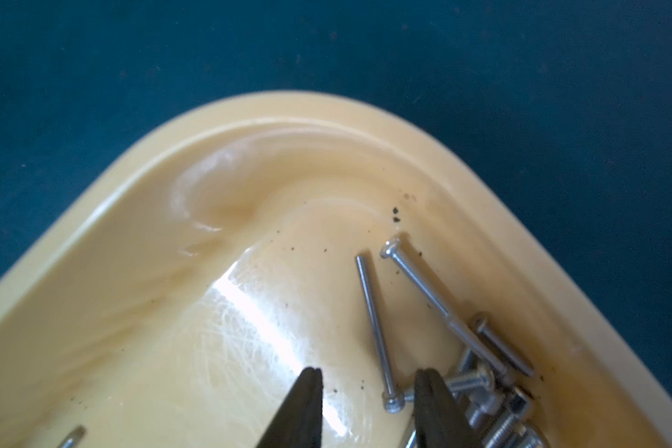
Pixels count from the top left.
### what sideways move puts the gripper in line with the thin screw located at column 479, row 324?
0.046 meters right

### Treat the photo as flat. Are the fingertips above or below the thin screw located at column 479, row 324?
below

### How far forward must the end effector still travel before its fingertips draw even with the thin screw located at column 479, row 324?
0.027 meters

